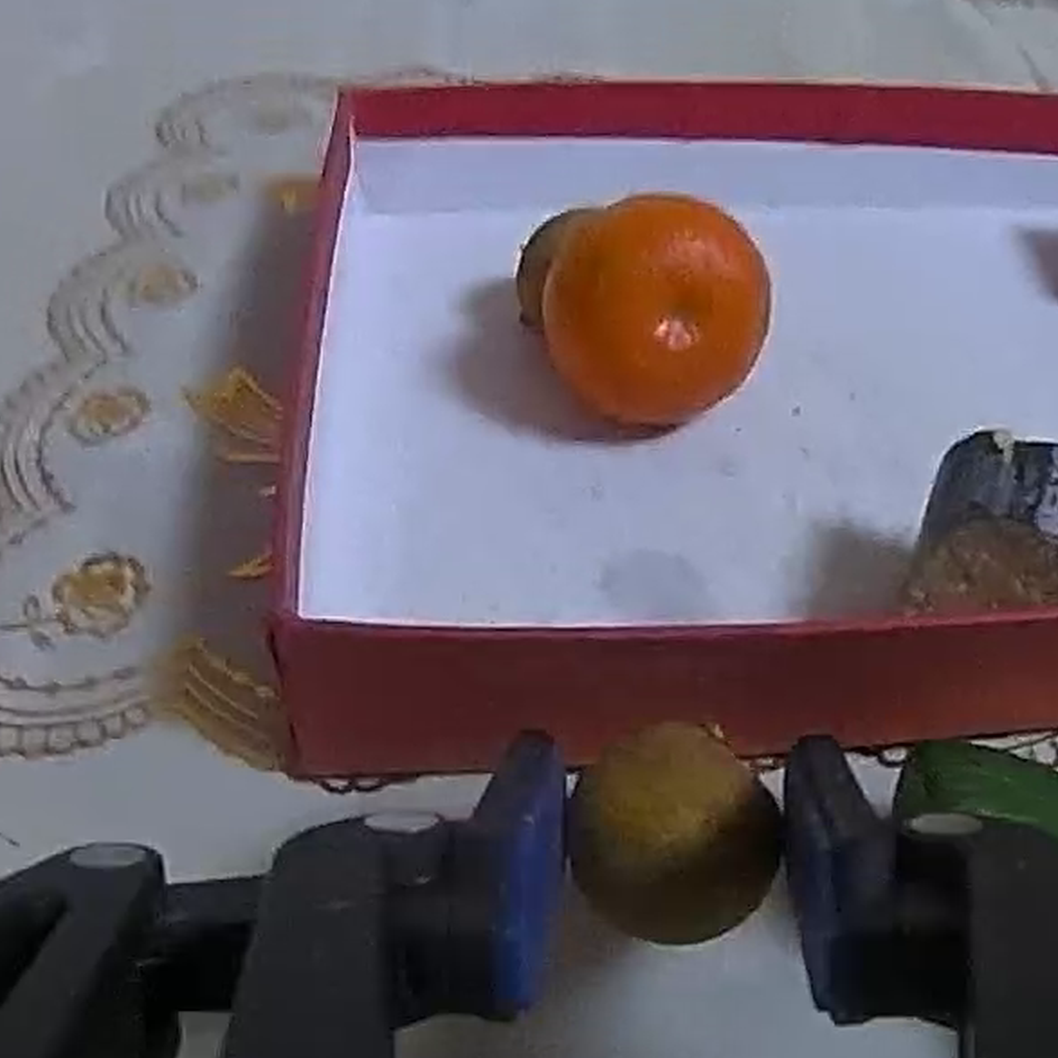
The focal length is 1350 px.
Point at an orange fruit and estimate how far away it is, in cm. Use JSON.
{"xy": [653, 309], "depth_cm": 25.6}
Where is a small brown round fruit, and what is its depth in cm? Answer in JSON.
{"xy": [674, 822], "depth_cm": 13.3}
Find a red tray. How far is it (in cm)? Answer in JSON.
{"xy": [494, 561], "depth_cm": 24.4}
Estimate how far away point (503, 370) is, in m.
0.291
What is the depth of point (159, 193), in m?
0.347
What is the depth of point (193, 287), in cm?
30.9
